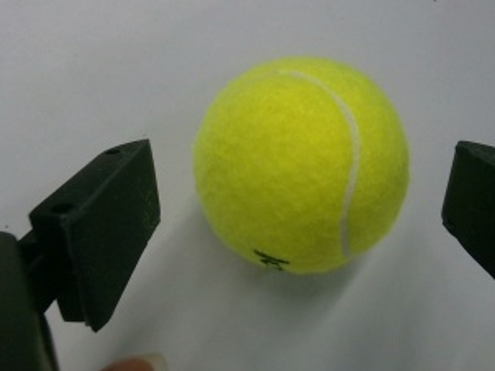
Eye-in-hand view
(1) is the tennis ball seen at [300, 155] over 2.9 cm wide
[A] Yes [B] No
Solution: [A]
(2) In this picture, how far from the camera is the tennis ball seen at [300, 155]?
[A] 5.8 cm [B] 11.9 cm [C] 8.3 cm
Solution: [C]
